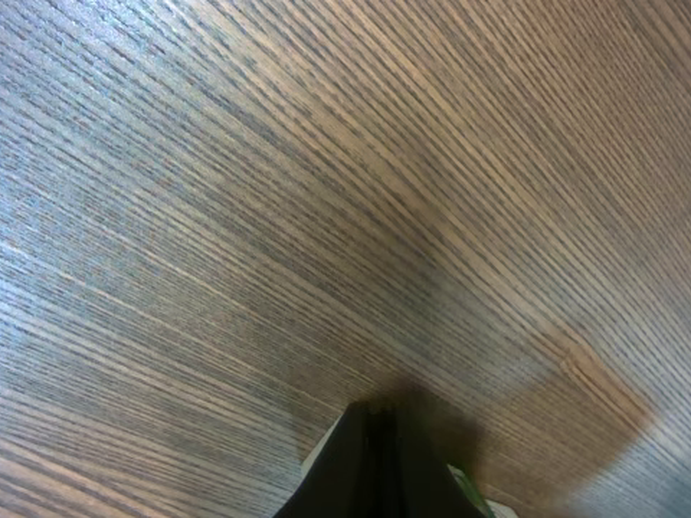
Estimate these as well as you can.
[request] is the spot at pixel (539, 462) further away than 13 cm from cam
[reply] yes
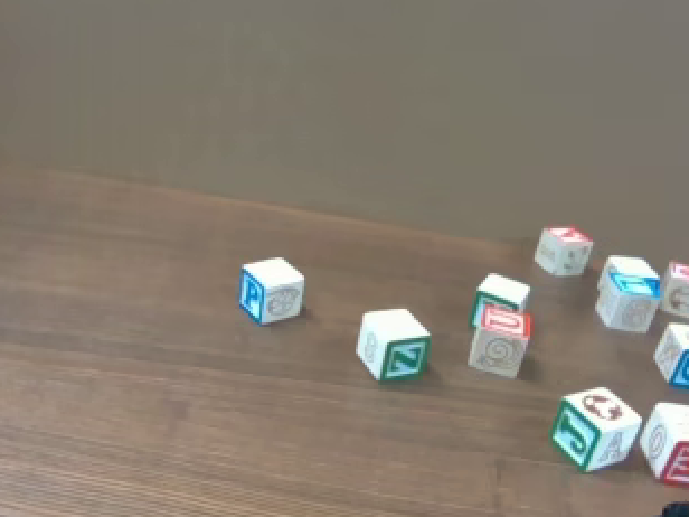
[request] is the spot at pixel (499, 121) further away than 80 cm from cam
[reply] no
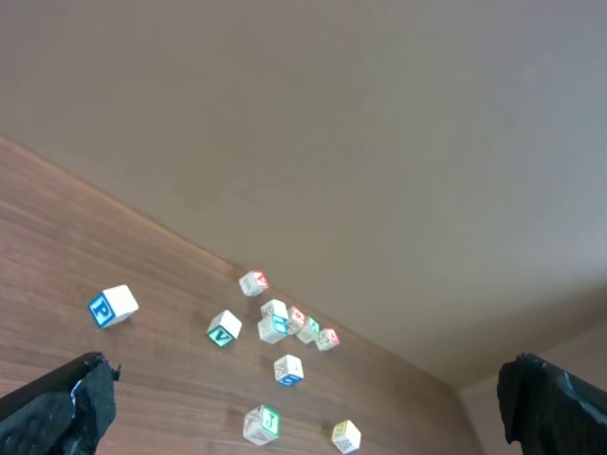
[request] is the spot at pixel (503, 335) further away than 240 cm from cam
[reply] no
